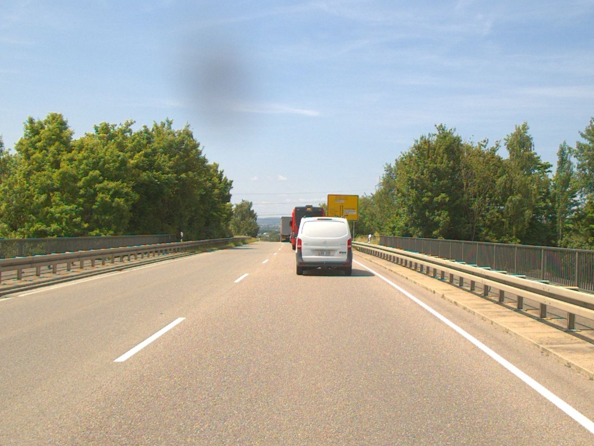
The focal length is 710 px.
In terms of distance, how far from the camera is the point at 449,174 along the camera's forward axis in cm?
5482

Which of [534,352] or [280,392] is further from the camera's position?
[534,352]

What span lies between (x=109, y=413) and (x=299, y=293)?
11.1 m

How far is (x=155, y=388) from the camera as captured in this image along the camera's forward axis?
270 inches

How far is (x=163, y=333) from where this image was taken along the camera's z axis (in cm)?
1055

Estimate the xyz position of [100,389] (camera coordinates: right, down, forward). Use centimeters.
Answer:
(-186, 151, 688)

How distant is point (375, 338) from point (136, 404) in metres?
4.40

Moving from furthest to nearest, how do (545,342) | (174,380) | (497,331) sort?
1. (497,331)
2. (545,342)
3. (174,380)

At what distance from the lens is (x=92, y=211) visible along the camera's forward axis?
41.2m

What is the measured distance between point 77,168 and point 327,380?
123 ft

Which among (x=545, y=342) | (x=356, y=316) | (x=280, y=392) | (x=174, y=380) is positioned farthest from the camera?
(x=356, y=316)

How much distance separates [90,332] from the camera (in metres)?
10.7

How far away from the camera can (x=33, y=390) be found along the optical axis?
6.93 meters

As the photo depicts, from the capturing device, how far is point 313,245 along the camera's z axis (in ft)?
73.9

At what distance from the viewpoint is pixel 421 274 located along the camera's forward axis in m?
23.2

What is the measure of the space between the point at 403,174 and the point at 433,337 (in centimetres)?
4369

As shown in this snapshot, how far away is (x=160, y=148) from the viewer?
188 ft

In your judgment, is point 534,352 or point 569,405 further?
point 534,352

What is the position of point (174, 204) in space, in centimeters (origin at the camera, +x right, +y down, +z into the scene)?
(-977, -140, 5791)

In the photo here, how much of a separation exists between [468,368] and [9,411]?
4.57 metres

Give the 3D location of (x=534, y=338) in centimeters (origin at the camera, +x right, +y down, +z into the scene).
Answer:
(321, 148, 941)

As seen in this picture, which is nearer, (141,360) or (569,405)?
(569,405)

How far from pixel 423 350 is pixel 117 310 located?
6.97 metres
